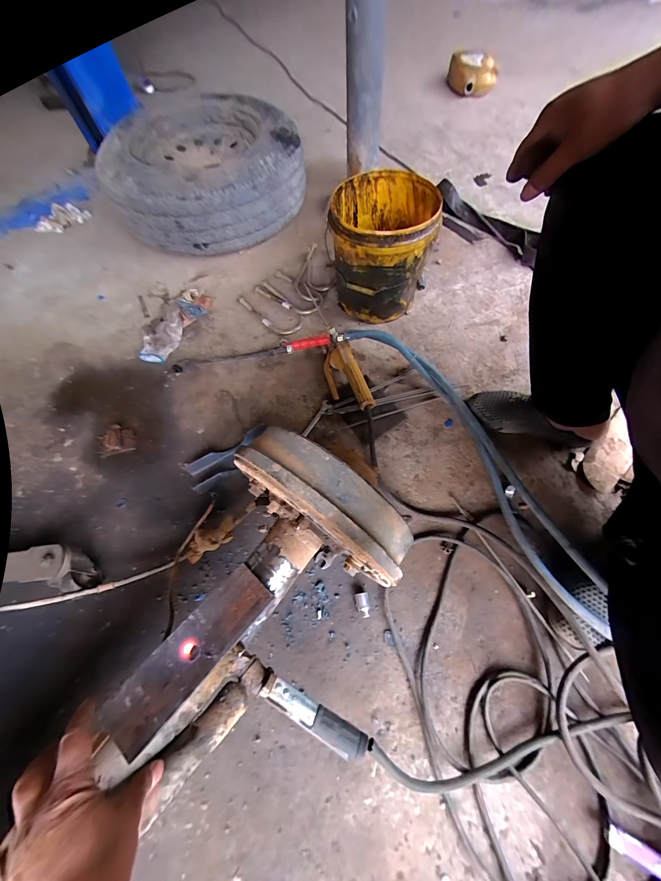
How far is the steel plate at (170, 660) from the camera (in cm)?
34.2
